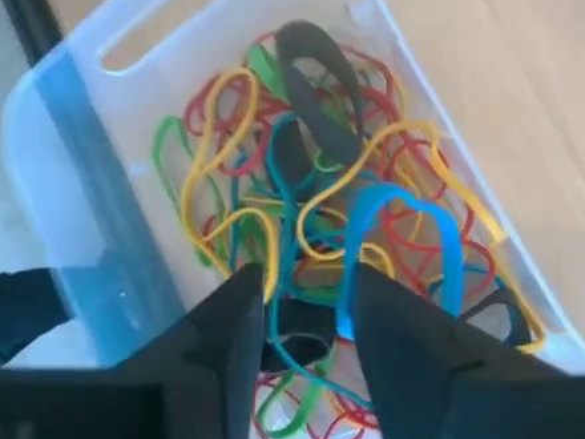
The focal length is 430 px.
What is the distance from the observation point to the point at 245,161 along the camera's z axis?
0.642 ft

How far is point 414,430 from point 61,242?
0.195m

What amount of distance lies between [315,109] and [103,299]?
0.135m

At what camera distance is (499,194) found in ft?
0.563

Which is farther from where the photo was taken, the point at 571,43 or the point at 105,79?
the point at 105,79

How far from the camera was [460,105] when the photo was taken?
0.569ft

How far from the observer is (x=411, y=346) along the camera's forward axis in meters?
0.073

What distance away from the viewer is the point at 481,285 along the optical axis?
0.172 m

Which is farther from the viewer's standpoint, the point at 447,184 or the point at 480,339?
the point at 447,184

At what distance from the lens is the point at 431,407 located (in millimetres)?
67

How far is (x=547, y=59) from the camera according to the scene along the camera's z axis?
164mm

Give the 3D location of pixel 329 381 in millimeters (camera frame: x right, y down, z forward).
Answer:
(15, 69, 187)

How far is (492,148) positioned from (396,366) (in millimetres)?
122

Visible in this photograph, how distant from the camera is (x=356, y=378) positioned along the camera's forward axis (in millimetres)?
188

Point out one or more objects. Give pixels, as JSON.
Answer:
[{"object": "blue band", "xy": [406, 204]}]

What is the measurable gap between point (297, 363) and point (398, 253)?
6.1 centimetres

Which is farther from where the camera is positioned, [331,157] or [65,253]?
[65,253]

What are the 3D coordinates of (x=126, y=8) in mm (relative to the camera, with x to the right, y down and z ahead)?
(-85, -108, 215)
